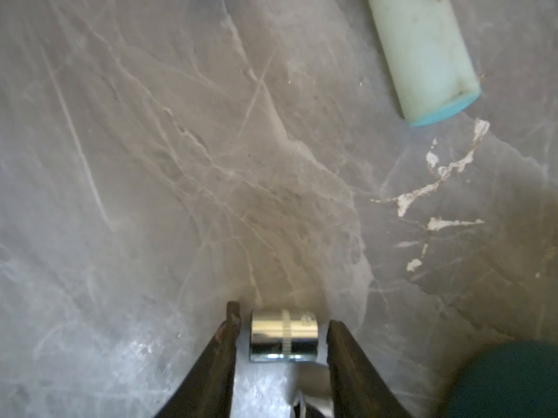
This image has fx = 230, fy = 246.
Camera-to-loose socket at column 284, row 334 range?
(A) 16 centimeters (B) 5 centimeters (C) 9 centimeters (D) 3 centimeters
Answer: C
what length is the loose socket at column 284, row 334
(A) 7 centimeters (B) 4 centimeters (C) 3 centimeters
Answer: C
